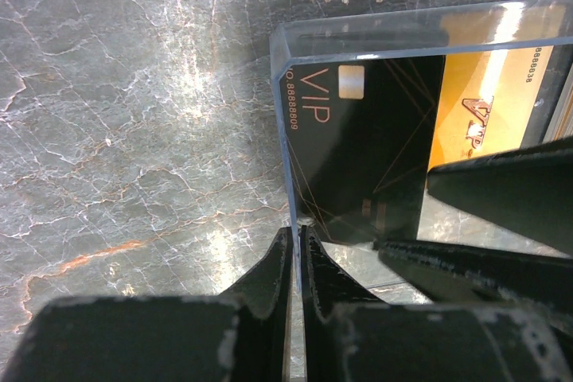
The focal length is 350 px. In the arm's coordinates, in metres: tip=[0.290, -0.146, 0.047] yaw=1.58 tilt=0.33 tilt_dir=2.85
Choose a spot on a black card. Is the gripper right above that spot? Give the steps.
Black card: pixel (359, 103)
Going straight down, the gripper lands at: (295, 221)
Offset right in the picture: about 0.024 m
Offset up in the picture: about 0.056 m
Picture right, in the arm's axes = (cos(yaw), sin(yaw)) = (cos(1.58), sin(1.58)) = (-0.009, 1.000)
Picture up, in the arm's axes = (-sin(yaw), cos(yaw)) = (-1.000, -0.009)
Move = offset right * picture right + offset up * picture up = 0.024 * (-0.009, 1.000) + 0.056 * (-1.000, -0.009) = (-0.056, 0.023) m
New position = tip + move = (0.290, -0.146) + (-0.056, 0.023) = (0.234, -0.123) m
Length of the move = sqrt((-0.056)^2 + 0.023^2) = 0.061 m
Lined up (within 0.02 m)? 0.061 >= 0.02, so no
